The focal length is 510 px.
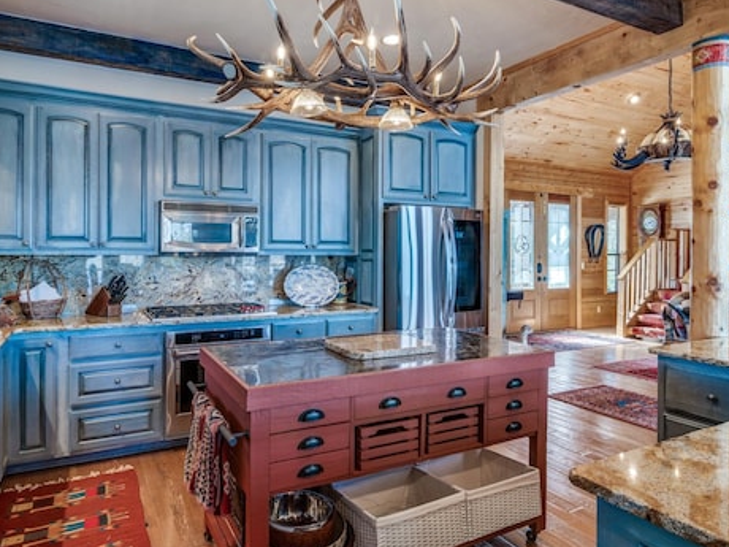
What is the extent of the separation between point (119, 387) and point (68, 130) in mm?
1731

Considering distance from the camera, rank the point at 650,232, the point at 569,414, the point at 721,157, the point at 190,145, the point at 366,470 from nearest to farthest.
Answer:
the point at 366,470 < the point at 721,157 < the point at 190,145 < the point at 569,414 < the point at 650,232

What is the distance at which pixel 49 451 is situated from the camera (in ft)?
9.83

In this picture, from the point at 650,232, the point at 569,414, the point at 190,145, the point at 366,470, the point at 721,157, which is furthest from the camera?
the point at 650,232

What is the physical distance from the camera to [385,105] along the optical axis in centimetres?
408

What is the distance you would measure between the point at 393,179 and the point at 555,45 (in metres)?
1.54

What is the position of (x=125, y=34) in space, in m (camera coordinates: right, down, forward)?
(-1.63, -1.63, 3.32)

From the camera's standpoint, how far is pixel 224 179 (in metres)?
3.79

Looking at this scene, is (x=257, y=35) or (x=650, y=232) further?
(x=650, y=232)

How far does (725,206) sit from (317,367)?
104 inches

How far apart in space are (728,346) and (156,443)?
3.26 m

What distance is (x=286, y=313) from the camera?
12.5ft

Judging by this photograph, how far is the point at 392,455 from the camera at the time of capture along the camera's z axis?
2020 mm

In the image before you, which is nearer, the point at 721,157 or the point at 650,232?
the point at 721,157

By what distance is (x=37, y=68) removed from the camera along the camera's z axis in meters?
3.34

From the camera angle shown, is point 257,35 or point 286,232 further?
point 286,232

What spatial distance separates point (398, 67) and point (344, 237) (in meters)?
2.45

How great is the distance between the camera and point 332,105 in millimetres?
4654

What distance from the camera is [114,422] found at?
318 centimetres

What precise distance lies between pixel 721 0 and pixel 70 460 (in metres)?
4.69

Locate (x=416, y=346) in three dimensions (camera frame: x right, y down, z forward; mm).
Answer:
(224, 324, 2317)

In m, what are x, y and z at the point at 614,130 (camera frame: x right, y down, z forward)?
(3.88, -2.24, 8.22)

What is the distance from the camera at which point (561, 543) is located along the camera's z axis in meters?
2.46
